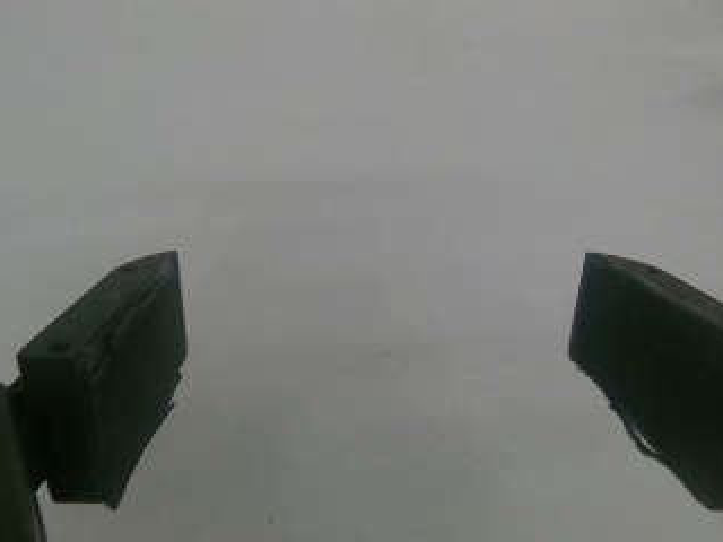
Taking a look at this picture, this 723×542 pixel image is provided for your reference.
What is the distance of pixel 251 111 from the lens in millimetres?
184

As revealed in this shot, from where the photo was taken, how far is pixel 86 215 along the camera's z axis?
14.9 cm

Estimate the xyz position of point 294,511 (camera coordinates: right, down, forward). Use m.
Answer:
(-0.016, 0.056, 0.113)

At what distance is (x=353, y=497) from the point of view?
0.116m

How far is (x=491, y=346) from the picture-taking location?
14.3cm

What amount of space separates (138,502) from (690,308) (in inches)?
4.57

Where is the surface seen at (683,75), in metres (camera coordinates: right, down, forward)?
(0.146, -0.089, 0.232)

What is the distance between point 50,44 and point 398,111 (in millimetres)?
146

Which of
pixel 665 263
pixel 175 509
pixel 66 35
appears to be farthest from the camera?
pixel 66 35

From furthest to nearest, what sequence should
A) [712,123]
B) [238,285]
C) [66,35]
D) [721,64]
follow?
[721,64] > [712,123] > [66,35] > [238,285]

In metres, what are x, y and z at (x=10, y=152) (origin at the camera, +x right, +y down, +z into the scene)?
(-0.121, -0.041, 0.159)

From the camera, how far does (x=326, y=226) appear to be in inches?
6.24

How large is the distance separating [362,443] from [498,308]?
0.192 ft

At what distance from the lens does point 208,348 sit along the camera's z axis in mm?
131

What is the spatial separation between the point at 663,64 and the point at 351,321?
20.4 cm

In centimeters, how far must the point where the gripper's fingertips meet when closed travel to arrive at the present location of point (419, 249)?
5.0

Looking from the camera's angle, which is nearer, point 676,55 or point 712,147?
point 712,147

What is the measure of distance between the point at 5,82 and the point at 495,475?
21.6 cm

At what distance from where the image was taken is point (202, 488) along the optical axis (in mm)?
113

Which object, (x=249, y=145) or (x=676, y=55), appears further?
(x=676, y=55)

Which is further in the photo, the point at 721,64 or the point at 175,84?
the point at 721,64

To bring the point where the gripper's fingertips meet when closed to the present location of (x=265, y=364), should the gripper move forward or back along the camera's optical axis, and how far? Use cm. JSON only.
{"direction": "forward", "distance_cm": 1.8}

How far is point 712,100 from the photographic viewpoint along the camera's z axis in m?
0.224

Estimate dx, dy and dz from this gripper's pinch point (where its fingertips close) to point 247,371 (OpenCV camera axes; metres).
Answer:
(-0.033, 0.021, 0.017)

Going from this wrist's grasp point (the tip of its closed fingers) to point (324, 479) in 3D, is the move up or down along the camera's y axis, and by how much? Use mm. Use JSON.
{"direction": "down", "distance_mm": 44}

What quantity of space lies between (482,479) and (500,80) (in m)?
0.164

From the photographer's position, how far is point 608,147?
198mm
